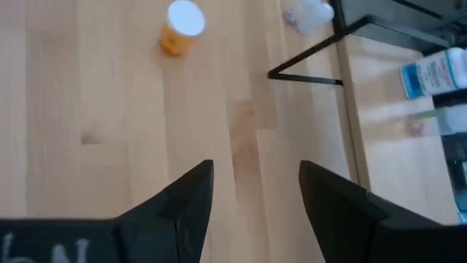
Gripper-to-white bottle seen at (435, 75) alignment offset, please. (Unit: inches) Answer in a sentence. Move the gripper 10 inches to the right and 1 inch up.
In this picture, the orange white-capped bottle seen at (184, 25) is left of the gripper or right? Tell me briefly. Left, that's it.
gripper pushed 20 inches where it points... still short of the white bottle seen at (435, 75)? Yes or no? no
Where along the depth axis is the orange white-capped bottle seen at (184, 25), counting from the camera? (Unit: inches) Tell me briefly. 11 inches, roughly.
